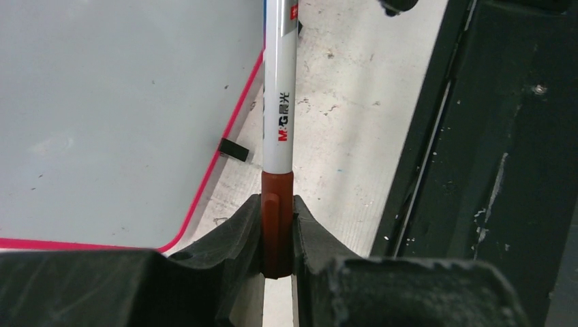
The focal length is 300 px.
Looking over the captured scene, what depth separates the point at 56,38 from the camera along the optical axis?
0.538 ft

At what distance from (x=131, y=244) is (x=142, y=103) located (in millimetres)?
113

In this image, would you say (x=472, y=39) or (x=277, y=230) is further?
(x=472, y=39)

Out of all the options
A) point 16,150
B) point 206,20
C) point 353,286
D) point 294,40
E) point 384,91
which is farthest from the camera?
point 384,91

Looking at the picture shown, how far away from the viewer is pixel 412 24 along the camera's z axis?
0.999 feet

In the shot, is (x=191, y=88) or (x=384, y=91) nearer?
(x=191, y=88)

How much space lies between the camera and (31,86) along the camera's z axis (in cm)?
16.1

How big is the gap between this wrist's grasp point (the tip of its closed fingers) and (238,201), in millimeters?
152

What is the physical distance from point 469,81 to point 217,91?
248mm

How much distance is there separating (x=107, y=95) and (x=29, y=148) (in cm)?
5.3

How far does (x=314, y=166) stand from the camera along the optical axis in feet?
0.96

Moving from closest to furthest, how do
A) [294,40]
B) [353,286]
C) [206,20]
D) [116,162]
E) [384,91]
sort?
1. [353,286]
2. [294,40]
3. [116,162]
4. [206,20]
5. [384,91]

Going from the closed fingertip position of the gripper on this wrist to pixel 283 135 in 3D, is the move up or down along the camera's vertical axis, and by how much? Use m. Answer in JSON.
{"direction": "up", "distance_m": 0.027}

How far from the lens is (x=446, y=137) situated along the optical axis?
0.29m

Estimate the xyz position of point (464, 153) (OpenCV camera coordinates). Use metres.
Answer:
(0.172, -0.013, 0.283)

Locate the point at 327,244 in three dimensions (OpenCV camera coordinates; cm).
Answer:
(1.1, 2.2, 8.4)

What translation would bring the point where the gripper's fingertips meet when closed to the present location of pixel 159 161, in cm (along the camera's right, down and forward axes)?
(-9.7, -2.2, 8.6)

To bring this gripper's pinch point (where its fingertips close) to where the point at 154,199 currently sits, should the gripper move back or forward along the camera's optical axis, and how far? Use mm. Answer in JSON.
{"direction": "forward", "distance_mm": 91}

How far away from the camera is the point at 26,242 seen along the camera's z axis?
17.9 centimetres

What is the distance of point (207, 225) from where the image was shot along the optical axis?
29.4 cm

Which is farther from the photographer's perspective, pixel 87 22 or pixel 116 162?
pixel 116 162

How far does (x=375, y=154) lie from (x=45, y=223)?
0.876 ft

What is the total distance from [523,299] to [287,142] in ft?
0.98

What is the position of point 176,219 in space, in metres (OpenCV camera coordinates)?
(-0.100, 0.046, 0.264)

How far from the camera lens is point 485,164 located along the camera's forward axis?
11.02 inches

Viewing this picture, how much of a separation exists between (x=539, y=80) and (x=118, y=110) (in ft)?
1.23

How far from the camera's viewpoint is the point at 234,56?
0.863 feet
